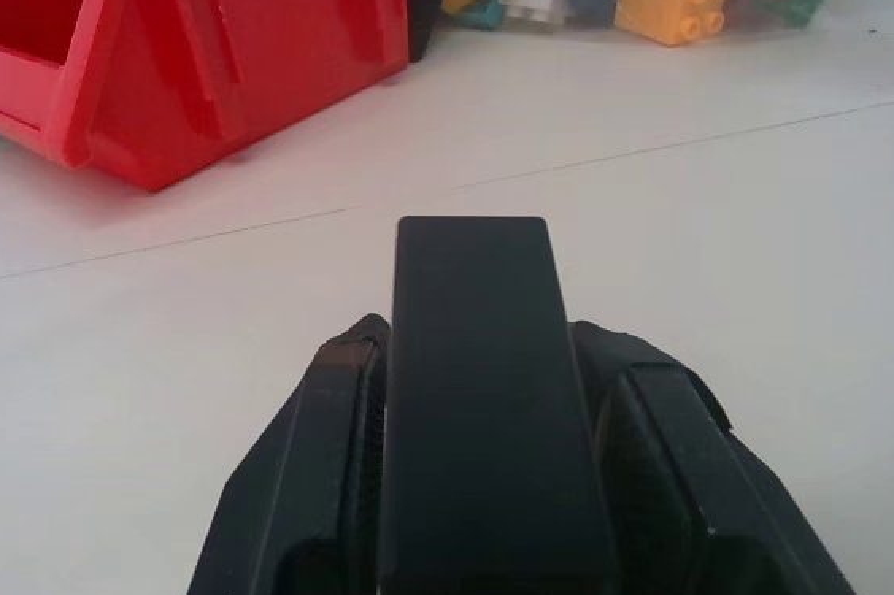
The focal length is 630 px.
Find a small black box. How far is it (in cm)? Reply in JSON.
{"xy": [483, 430], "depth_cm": 6.5}
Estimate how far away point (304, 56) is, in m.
0.247
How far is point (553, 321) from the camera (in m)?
0.076
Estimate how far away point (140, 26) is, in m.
0.195
